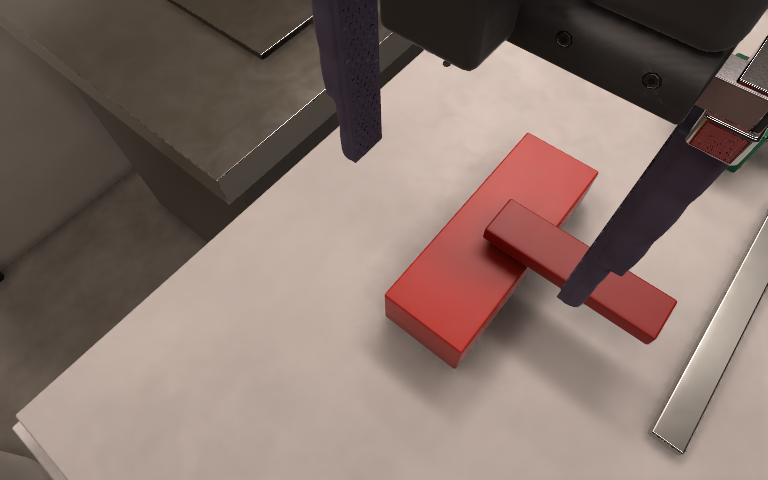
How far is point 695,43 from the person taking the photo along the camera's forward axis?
0.109 meters

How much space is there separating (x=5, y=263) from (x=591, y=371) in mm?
1739

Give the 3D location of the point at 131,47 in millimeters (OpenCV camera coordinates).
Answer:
(-404, -308, 803)

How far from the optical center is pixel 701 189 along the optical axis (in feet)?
0.482

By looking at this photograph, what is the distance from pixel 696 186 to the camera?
147mm

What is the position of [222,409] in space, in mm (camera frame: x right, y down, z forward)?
(-120, 126, 374)

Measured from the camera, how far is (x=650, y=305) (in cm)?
34.1

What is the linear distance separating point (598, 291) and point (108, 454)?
1.200 feet

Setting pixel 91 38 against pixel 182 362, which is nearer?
pixel 182 362

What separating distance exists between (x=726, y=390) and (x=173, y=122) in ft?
2.354

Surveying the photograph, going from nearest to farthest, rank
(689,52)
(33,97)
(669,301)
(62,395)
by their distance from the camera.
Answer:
(689,52), (669,301), (62,395), (33,97)

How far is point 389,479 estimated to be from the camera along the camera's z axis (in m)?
0.350

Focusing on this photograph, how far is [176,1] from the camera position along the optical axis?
84.2cm

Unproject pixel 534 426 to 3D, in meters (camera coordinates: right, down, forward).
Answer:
(0.109, 0.136, 0.365)

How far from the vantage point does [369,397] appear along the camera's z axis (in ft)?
1.237

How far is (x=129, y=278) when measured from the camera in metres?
1.512

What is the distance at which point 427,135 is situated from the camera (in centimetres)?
49.9

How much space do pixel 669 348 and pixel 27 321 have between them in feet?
5.403

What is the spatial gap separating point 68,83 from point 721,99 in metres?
1.612

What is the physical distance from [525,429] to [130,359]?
1.004 feet

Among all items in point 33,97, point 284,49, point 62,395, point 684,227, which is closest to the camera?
point 62,395

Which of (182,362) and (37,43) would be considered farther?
(37,43)

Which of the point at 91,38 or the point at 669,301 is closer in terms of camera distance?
the point at 669,301
